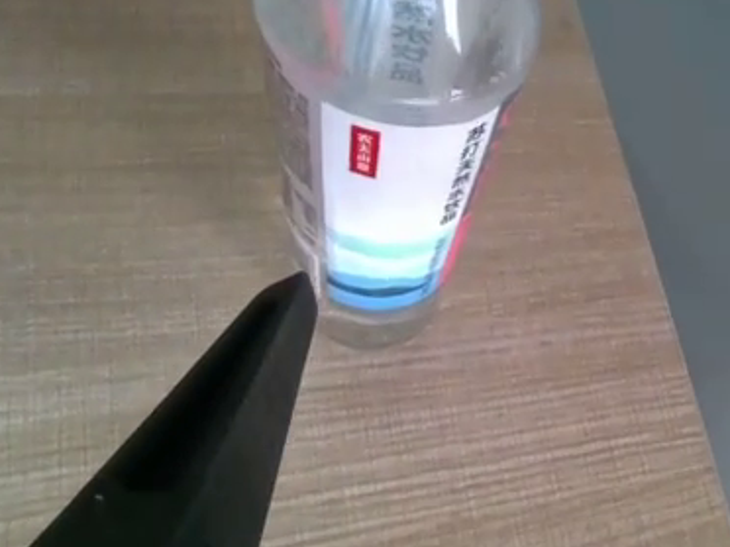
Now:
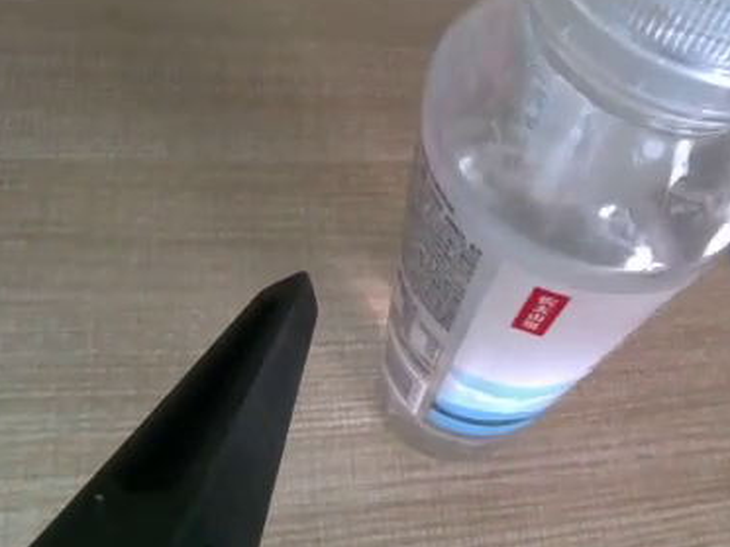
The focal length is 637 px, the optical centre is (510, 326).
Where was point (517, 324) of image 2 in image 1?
[352, 168]
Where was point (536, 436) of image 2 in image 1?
[446, 328]
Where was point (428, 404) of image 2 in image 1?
[325, 280]
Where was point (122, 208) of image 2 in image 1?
[52, 139]
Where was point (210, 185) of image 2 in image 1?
[134, 116]
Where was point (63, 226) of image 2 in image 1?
out of view
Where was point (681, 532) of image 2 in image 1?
[579, 406]
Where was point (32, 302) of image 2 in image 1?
out of view
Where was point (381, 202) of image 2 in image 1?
hidden
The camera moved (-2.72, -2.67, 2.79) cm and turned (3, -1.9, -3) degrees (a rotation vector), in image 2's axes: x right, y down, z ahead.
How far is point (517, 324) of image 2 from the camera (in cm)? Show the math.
In image 1: (352, 168)
Lens distortion: small
With the camera's turn undone = (352, 168) rotated by (-3, 1.9, 3) degrees = (383, 197)
Shift in x = 383 - 517 = -134 px
Pixels from centre = 383 - 510 = -127 px
Depth = (focal length * move right - pixels from centre * move ahead) / shift = (637 * (-2.72) - (-127) * 2.79) / (-134) = (-1732.64 - (-354.33)) / (-134) = -1378.31 / (-134) = 10.3 cm
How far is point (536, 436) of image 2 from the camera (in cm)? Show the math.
In image 1: (446, 328)
Lens distortion: small
With the camera's turn undone = (446, 328) rotated by (-3, 1.9, 3) degrees = (466, 359)
Shift in y = 359 - 436 = -77 px
Pixels from centre = 359 - 326 = 33 px
Depth = (focal length * move down - pixels from centre * move ahead) / shift = (637 * (-2.67) - 33 * 2.79) / (-77) = (-1700.79 - 92.07) / (-77) = -1792.86 / (-77) = 23.3 cm
